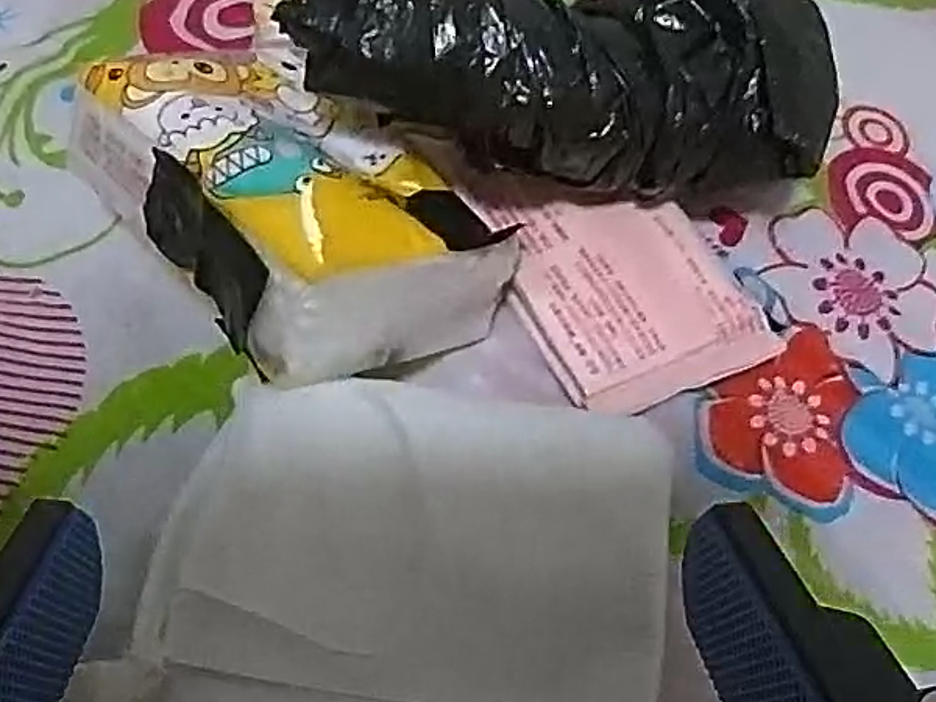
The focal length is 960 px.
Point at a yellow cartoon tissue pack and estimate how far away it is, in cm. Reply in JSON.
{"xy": [331, 250], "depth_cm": 14.0}
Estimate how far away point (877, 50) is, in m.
0.226
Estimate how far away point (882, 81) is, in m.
0.217
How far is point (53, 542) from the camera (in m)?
0.101
